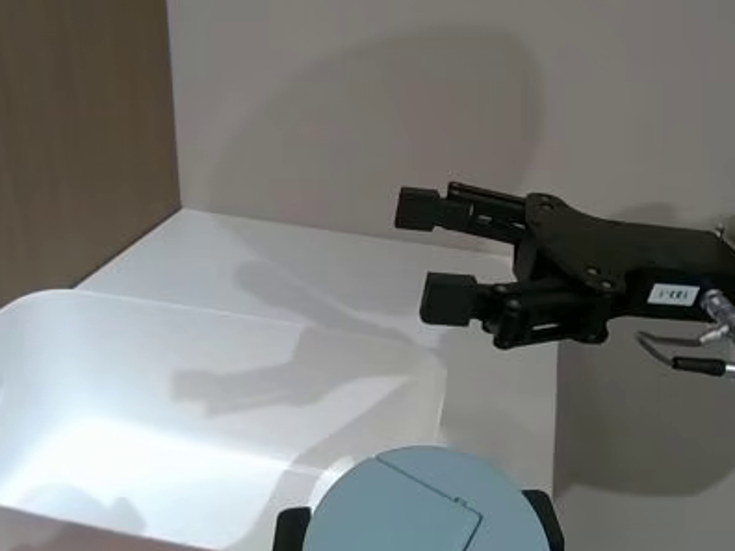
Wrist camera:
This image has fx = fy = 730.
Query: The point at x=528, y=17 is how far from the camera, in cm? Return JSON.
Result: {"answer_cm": 76.6}
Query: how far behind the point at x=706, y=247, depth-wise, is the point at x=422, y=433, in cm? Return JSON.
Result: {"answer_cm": 15.4}
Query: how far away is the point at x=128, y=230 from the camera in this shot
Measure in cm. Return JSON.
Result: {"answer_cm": 85.3}
